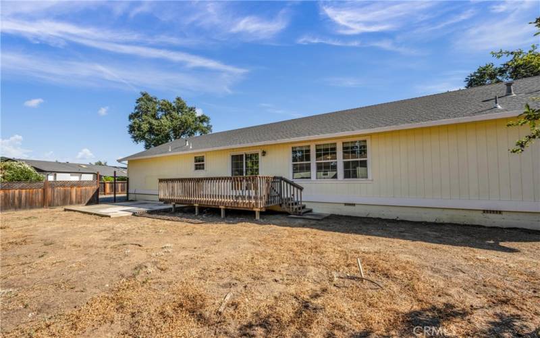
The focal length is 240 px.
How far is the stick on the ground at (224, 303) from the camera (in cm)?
264.4
